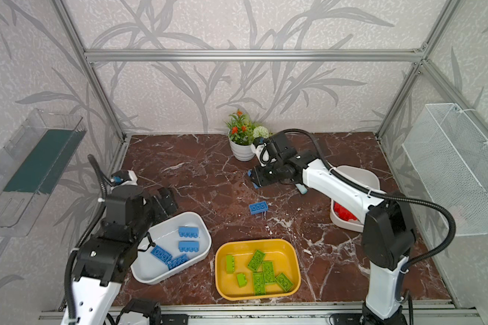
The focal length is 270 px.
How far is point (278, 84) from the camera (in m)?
1.084
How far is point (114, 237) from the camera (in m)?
0.502
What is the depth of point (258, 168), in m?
0.811
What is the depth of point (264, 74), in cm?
105.0
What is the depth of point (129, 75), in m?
1.037
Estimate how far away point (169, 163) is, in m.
1.130
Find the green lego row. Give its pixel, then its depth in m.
(241, 281), 0.806 m
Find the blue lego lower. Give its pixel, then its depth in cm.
(185, 245), 91.6 cm
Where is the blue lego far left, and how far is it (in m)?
(171, 261), 0.857 m
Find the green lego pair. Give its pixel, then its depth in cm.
(267, 276), 82.1 cm
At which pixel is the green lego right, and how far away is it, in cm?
(255, 262), 84.5 cm
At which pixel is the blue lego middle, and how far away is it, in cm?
(184, 231), 90.7 cm
